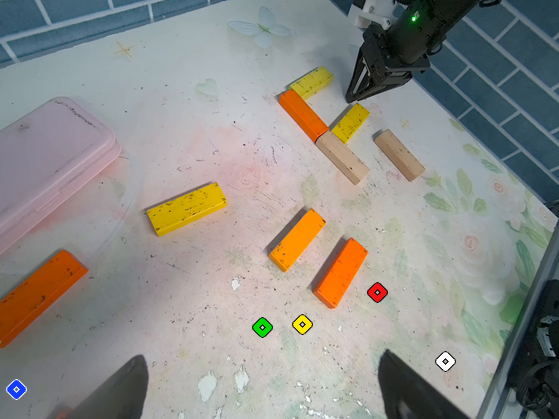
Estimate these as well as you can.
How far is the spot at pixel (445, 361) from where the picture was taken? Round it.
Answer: 31 centimetres
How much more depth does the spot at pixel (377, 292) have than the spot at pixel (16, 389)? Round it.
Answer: 13 centimetres
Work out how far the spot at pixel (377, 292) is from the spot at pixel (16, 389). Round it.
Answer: 39 centimetres
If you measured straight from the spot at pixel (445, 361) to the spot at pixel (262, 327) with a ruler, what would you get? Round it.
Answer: 24 centimetres
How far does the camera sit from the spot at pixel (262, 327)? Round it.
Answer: 26 centimetres
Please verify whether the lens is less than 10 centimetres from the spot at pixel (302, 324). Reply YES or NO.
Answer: NO
